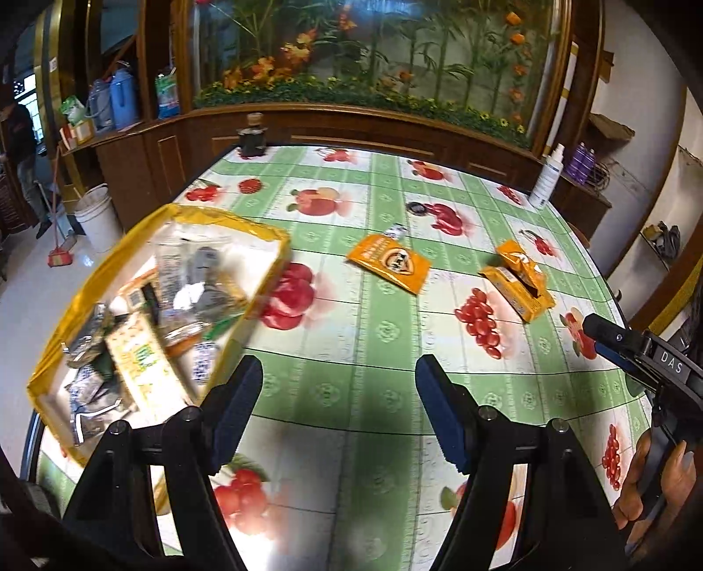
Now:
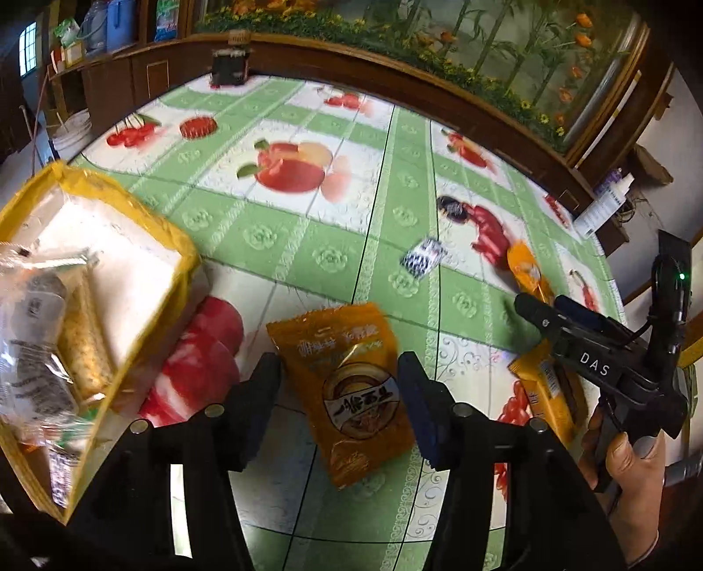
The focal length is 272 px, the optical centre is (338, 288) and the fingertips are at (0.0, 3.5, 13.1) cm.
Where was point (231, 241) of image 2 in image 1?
[295, 240]
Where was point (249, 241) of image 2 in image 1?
[305, 239]
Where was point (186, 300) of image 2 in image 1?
[284, 263]
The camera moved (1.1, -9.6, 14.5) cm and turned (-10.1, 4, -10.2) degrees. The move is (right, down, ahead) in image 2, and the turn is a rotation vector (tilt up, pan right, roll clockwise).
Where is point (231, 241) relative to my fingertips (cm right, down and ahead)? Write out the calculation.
Same point in image 1: (295, 240)
Lens distortion: small
Corrected for the turn = (295, 240) rotated by (10.1, -4, 10.2) degrees = (287, 178)
Shift in y = 178 - 241 = -63 px
Pixels from centre = 178 - 288 = -110 px
Depth = (focal length * move down - pixels from centre * move ahead) / shift = (272 * (-9.6) - (-110) * 14.5) / (-63) = (-2611.2 - (-1595)) / (-63) = -1016.2 / (-63) = 16.1 cm
Right of the camera: about -6.7 cm
Down from the camera: about -2.9 cm
From the fingertips = (right, down, depth) - fingertips = (-6.7, -2.9, 16.1) - (0.0, 3.5, 13.1) = (-6.7, -6.4, 3.0) cm
Between the fingers? no
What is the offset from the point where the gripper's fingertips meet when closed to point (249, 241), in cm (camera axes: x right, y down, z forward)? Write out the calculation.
Same point in image 1: (305, 239)
Lens distortion: small
Corrected for the turn = (305, 239) rotated by (10.1, -4, 10.2) degrees = (298, 179)
Shift in y = 179 - 241 = -62 px
Pixels from centre = 179 - 288 = -109 px
Depth = (focal length * move down - pixels from centre * move ahead) / shift = (272 * (-9.6) - (-109) * 14.5) / (-62) = (-2611.2 - (-1580.5)) / (-62) = -1030.7 / (-62) = 16.6 cm
Right of the camera: about -5.7 cm
Down from the camera: about -3.0 cm
From the fingertips = (right, down, depth) - fingertips = (-5.7, -3.0, 16.6) - (0.0, 3.5, 13.1) = (-5.7, -6.5, 3.5) cm
Between the fingers? no
